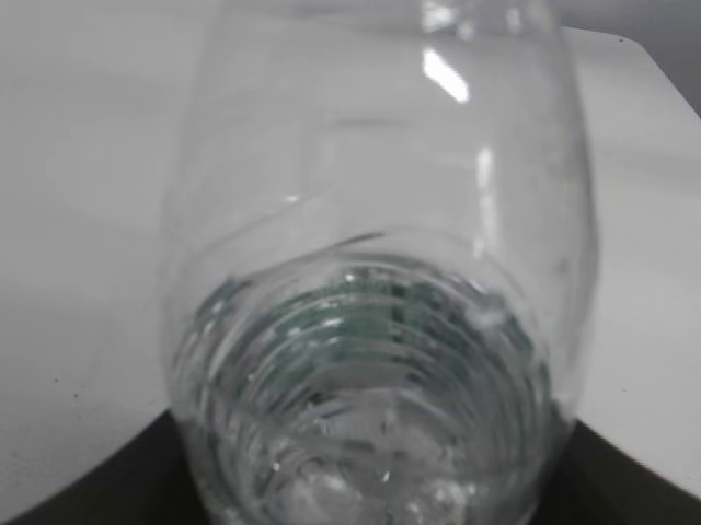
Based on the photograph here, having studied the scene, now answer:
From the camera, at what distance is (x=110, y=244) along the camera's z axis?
195mm

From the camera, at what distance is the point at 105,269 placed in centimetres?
18.5

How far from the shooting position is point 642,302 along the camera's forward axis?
0.202 m

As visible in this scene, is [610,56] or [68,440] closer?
[68,440]

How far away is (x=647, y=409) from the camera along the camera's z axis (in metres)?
0.168

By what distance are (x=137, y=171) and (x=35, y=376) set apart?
0.101 metres

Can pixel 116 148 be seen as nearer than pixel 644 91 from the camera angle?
Yes

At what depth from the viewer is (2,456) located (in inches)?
5.36

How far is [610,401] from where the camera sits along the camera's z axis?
16.8cm

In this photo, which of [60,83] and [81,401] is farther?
[60,83]

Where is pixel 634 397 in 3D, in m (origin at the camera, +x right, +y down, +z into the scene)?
(0.089, 0.048, 0.170)

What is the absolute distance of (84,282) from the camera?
7.09 inches

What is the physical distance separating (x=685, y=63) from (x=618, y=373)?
42.4 centimetres

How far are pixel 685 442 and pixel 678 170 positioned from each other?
16.3 cm

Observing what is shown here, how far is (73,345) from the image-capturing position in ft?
0.532

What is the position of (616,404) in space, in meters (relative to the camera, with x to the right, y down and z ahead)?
(0.082, 0.049, 0.168)

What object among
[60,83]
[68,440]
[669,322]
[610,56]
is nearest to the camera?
[68,440]

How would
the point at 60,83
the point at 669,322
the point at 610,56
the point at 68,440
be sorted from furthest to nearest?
the point at 610,56 > the point at 60,83 > the point at 669,322 > the point at 68,440

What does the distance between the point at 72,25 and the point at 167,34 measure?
0.054 metres

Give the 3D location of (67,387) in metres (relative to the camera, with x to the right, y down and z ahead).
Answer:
(-0.079, 0.040, 0.152)

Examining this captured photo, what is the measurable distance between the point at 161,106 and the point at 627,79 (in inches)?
11.33

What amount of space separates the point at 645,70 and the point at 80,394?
383mm

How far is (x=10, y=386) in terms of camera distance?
0.150 meters
